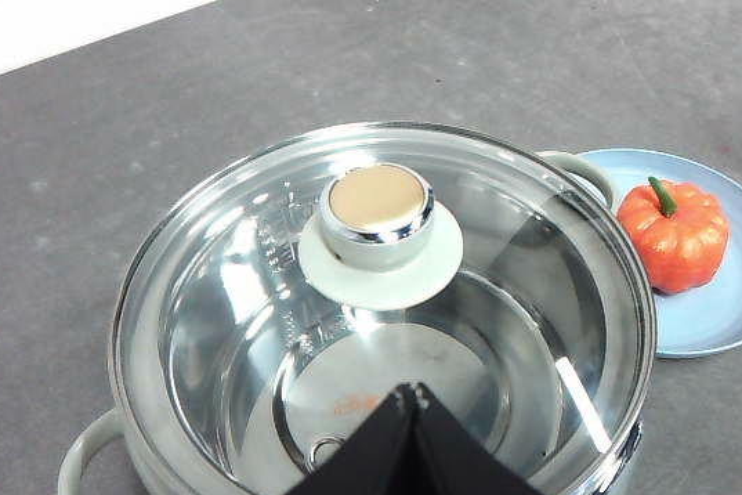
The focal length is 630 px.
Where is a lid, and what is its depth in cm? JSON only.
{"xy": [249, 369], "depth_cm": 35.7}
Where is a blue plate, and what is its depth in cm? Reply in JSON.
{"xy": [719, 317], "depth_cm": 43.3}
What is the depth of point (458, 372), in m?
0.38
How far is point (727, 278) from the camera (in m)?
0.45
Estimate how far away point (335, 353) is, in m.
0.39
